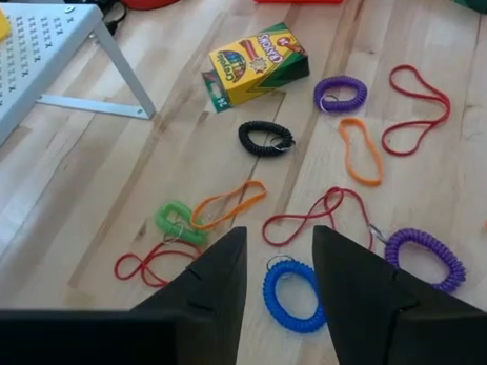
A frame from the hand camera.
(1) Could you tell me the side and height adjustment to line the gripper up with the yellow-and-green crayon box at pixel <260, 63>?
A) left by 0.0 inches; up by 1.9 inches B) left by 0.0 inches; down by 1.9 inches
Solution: A
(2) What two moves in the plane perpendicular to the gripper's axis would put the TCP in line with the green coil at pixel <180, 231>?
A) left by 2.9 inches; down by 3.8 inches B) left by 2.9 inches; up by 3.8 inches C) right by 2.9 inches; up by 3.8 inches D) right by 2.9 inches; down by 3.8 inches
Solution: A
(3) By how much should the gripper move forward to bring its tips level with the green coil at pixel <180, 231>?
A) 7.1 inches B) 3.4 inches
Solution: A
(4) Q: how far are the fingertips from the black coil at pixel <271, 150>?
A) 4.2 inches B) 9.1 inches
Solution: B
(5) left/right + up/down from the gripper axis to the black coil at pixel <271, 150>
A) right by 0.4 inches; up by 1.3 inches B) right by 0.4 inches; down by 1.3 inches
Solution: B
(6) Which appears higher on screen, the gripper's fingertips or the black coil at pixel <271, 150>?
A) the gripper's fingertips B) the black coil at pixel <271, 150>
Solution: B
